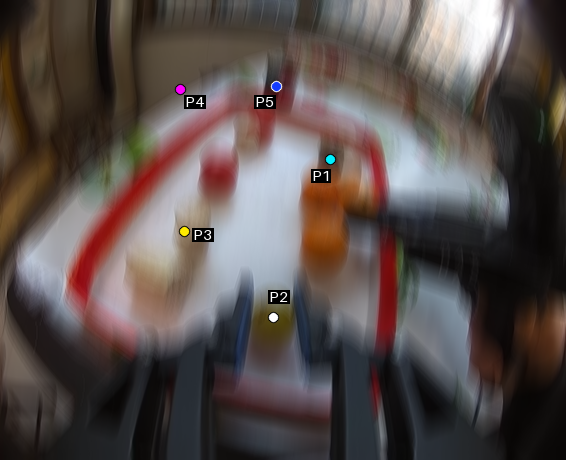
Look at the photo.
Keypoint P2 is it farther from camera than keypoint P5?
no

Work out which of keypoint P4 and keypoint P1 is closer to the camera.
Comparing how far keypoint P4 and keypoint P1 are from the camera, the nearer is keypoint P1.

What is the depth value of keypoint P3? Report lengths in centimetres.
The distance from the camera to keypoint P3 is 12.5 centimetres.

